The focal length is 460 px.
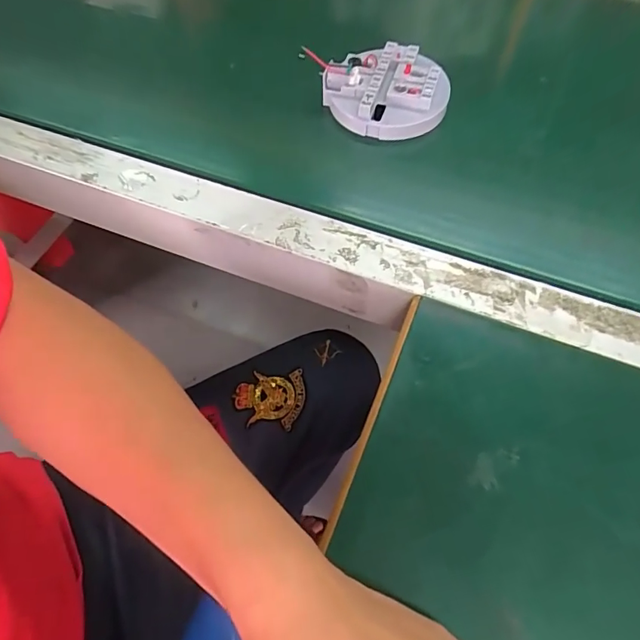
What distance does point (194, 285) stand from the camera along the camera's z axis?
1.248 m

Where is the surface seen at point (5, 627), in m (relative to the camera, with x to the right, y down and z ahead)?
(-0.192, 0.188, 0.282)

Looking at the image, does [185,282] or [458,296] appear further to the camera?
[185,282]

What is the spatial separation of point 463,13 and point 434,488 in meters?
0.665

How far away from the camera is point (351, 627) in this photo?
0.163m

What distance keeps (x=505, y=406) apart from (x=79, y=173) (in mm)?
359

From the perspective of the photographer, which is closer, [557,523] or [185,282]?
[557,523]

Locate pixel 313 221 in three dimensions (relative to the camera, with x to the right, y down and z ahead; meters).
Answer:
(-0.005, -0.073, 0.341)

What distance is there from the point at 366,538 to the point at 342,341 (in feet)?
1.013

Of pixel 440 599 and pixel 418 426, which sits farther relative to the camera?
pixel 418 426

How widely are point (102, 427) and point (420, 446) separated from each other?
0.169 metres

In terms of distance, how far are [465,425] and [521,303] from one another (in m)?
0.094

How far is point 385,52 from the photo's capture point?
405 mm

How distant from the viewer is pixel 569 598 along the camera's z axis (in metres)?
0.229

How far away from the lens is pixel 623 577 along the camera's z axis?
231 millimetres

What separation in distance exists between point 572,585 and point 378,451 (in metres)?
0.114

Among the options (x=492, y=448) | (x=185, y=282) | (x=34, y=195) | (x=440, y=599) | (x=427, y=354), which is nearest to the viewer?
(x=440, y=599)

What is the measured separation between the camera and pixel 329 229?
337 mm

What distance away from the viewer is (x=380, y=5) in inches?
25.87

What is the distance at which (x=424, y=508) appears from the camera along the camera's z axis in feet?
0.815

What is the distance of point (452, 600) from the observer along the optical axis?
0.227 m

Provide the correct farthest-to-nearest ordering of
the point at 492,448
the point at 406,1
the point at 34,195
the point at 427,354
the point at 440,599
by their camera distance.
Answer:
the point at 406,1
the point at 34,195
the point at 427,354
the point at 492,448
the point at 440,599

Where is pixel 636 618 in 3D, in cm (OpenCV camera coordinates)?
(15.2, 14.3, 22.1)
